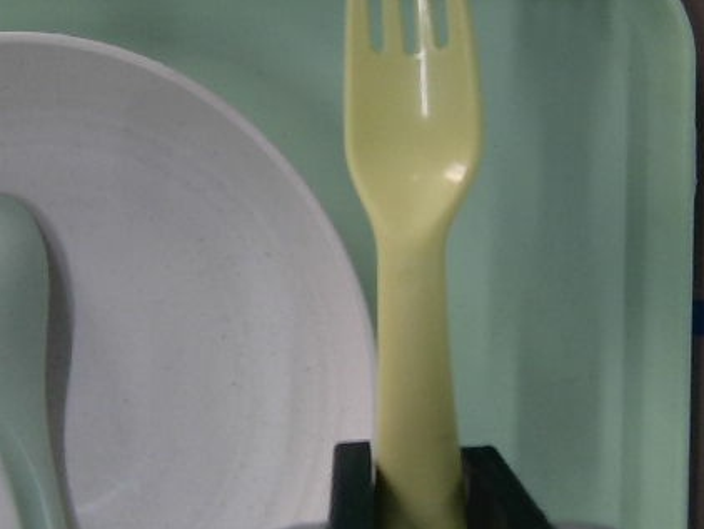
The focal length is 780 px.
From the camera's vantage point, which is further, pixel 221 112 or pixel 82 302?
pixel 82 302

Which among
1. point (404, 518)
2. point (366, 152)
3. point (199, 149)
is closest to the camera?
point (404, 518)

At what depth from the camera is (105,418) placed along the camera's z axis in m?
0.224

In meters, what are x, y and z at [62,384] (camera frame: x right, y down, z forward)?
(-0.082, 0.034, 0.223)

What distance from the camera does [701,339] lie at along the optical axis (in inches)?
8.47

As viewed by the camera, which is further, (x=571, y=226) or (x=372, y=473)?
(x=571, y=226)

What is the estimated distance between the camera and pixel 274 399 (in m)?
0.219

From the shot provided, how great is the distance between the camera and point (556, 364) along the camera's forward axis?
0.218m

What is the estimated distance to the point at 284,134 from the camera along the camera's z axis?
0.723 feet

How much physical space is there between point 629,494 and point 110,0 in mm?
204

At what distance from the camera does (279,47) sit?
0.719ft

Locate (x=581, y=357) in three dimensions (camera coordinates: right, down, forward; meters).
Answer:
(0.064, 0.026, 0.217)

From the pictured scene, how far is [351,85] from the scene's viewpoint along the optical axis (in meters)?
0.187

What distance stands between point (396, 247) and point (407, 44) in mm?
60

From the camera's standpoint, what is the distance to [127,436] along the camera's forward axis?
224 mm

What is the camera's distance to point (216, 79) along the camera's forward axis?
22.1cm

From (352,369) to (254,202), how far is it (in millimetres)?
52

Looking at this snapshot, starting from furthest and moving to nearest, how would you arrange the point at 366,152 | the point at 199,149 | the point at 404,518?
the point at 199,149
the point at 366,152
the point at 404,518

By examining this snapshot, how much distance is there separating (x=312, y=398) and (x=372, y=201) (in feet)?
0.221

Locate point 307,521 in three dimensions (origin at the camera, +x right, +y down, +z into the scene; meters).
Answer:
(-0.012, 0.069, 0.213)

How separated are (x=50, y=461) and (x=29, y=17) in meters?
0.128

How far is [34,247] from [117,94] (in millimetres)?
49

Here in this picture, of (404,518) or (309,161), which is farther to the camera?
(309,161)
